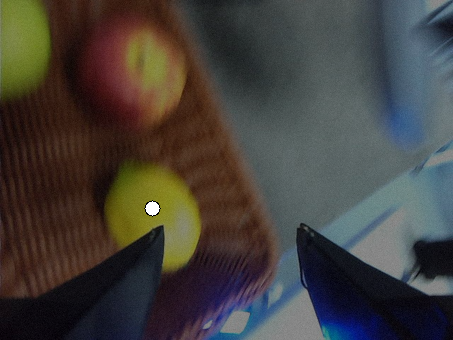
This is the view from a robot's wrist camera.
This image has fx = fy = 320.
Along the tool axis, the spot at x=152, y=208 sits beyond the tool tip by 3.4 inches.
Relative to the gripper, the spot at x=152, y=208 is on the left.
